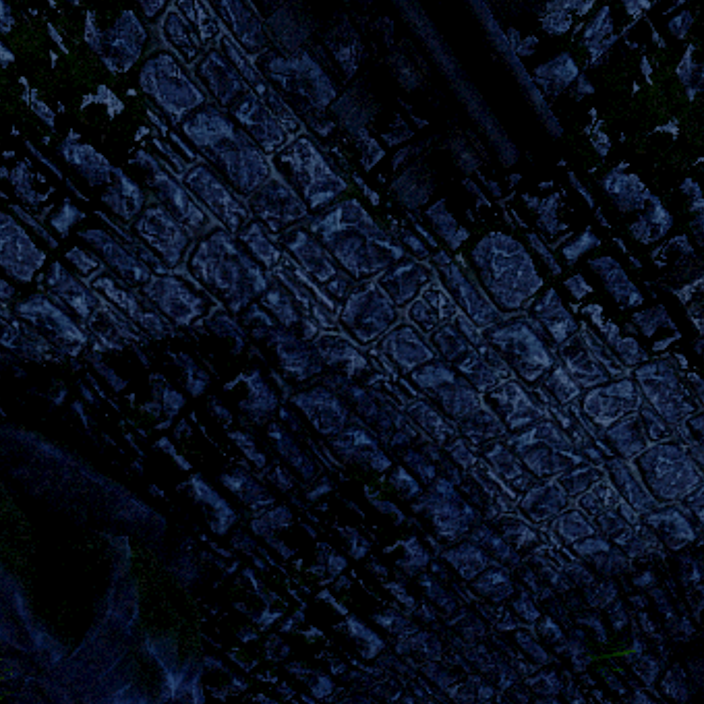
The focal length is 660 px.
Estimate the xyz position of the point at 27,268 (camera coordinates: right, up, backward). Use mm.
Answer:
(-3332, 860, -6420)

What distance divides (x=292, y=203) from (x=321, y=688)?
21.5ft

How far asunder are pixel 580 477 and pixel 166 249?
5590 millimetres

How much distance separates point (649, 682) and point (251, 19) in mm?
9896

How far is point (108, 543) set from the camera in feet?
21.6

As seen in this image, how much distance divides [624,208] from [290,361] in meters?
3.50

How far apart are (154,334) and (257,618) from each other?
397 cm

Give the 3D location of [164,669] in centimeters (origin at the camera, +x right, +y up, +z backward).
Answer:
(-190, -321, -627)

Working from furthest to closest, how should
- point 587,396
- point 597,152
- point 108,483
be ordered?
point 587,396 → point 108,483 → point 597,152

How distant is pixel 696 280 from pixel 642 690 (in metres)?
6.28

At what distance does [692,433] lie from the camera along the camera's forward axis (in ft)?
27.1

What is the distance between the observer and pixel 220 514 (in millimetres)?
7540

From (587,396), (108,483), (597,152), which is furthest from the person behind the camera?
(587,396)

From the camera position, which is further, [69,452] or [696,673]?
[696,673]

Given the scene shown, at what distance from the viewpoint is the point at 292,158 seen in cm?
621

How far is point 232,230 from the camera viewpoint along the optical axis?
21.2 ft

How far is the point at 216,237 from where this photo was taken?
255 inches

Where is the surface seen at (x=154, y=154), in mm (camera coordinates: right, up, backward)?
(-1857, 1821, -6041)

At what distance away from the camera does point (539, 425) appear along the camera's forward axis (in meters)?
8.01

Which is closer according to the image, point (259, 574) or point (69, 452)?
point (69, 452)

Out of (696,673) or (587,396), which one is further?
(696,673)

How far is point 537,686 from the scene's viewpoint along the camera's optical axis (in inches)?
386

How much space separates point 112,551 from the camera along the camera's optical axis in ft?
21.3
